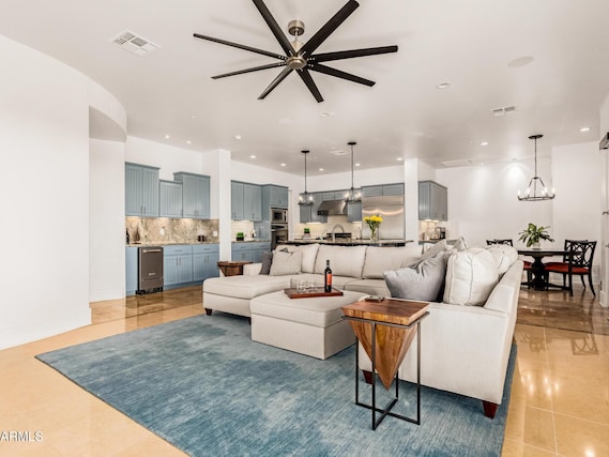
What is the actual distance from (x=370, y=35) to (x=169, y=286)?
18.6 feet

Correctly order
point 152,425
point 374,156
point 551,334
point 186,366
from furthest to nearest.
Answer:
point 374,156, point 551,334, point 186,366, point 152,425

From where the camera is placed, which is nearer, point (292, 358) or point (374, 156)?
point (292, 358)

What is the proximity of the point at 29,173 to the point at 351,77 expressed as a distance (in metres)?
3.51

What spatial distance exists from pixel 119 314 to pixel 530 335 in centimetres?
514

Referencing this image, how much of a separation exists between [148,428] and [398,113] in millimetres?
5004

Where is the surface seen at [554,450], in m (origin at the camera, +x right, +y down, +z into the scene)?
(1.29, 1.14, 1.74)

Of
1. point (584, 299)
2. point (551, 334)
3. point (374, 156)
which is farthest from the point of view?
point (374, 156)

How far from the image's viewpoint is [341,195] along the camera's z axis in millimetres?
9969

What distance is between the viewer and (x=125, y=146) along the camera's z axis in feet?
21.4

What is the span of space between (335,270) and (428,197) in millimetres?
4297

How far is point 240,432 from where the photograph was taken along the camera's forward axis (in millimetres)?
1909

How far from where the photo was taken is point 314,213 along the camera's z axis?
10.3 meters

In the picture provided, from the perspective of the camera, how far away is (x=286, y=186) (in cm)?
993

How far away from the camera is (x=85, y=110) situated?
4180mm

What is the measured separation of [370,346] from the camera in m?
2.05

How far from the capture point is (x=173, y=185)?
6.99 meters

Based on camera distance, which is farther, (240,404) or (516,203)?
(516,203)

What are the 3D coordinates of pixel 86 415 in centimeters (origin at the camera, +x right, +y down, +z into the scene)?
(-136, 117, 214)

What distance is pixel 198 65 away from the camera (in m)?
3.79

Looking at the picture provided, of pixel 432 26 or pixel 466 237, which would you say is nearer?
pixel 432 26

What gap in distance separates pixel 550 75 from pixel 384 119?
2215 millimetres

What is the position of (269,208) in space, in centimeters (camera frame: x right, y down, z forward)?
(-92, -53, 889)
